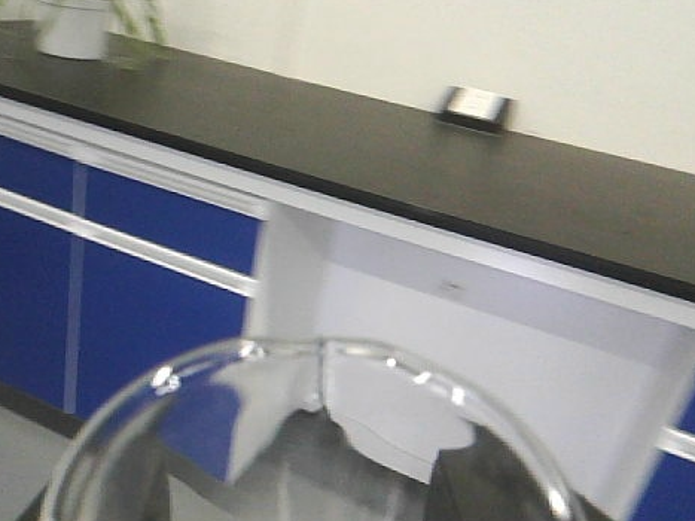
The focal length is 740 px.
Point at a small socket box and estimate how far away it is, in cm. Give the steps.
Location: (476, 107)
Edge pixels: (443, 102), (507, 116)
Apparent span = sqrt((507 - 443)^2 + (116 - 102)^2) = 66 px
Physical span: about 14.4 cm
Depth = focal length * physical span / apparent span = 740 * 14.4 / 66 = 161.5 cm
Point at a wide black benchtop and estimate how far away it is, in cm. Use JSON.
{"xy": [314, 136], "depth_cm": 137.5}
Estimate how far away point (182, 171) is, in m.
1.270
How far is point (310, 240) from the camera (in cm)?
145.5
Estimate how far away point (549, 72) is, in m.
1.622
